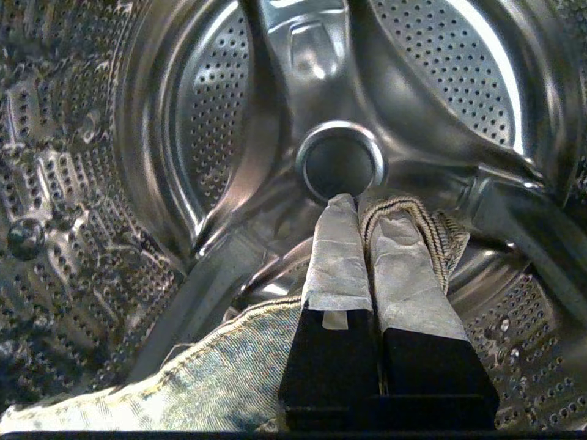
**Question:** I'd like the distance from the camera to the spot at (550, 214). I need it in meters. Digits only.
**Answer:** 0.441

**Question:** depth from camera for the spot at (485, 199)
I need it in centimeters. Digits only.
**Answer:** 51.5

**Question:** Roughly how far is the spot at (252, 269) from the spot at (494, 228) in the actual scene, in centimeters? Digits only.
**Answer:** 34.8

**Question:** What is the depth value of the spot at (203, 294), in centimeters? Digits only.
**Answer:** 56.0

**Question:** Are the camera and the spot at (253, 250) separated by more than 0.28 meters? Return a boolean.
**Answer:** True

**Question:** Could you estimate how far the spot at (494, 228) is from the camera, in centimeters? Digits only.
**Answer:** 50.3

